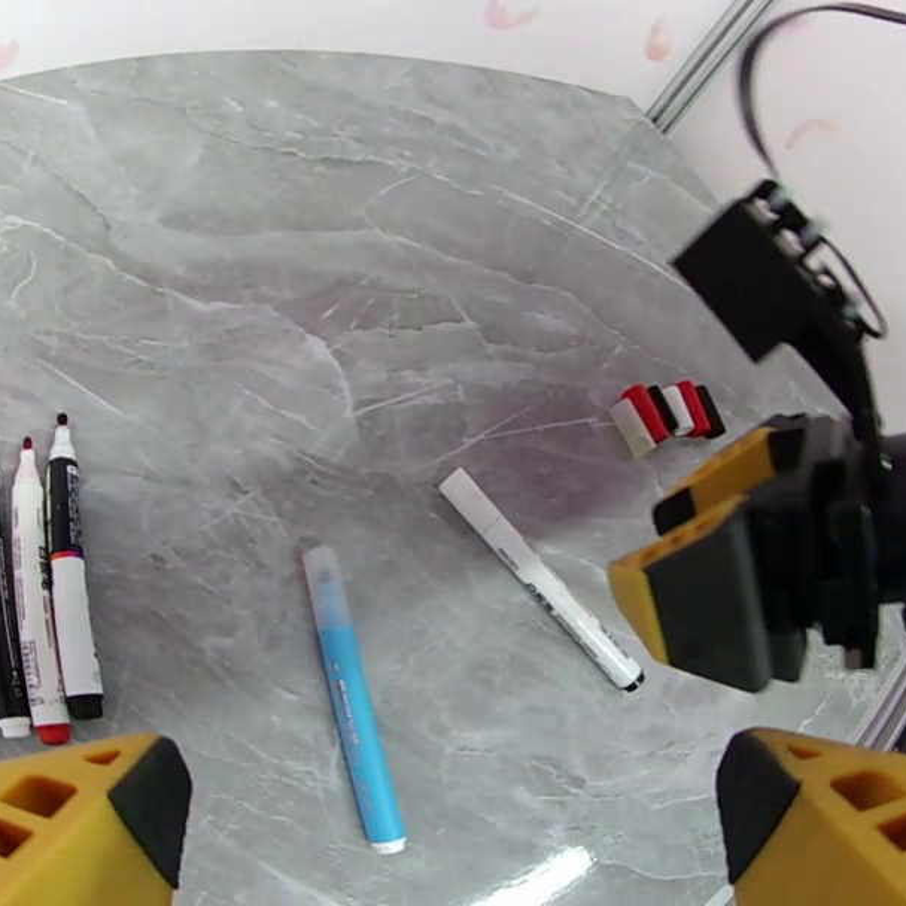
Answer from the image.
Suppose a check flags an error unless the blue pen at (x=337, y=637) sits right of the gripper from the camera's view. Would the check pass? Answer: no
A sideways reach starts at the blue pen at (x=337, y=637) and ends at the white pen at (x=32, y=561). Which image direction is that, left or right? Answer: left
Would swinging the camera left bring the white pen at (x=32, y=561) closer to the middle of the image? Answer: yes
